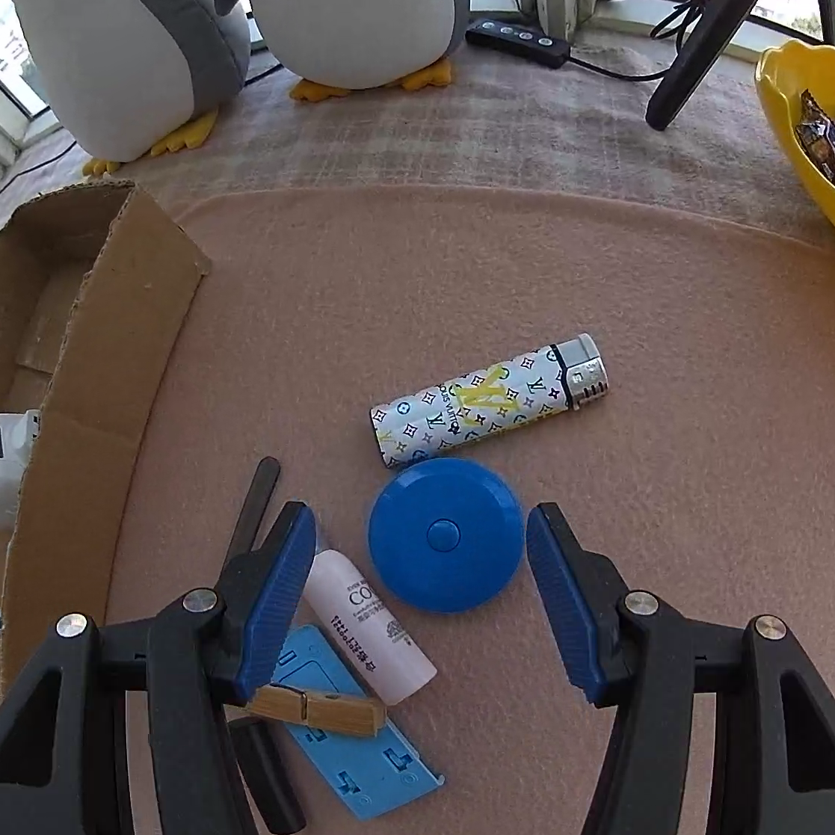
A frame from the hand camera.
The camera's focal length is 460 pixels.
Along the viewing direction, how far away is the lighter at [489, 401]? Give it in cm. Roughly 15.0 centimetres
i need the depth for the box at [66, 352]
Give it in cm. Roughly 13.3 centimetres
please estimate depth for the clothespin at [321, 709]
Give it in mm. Roughly 121 millimetres
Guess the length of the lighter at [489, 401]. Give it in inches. Roughly 3.2 inches
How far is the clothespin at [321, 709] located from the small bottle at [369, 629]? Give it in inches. Roughly 1.4 inches
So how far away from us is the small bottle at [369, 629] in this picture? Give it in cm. Roughly 12.6 centimetres
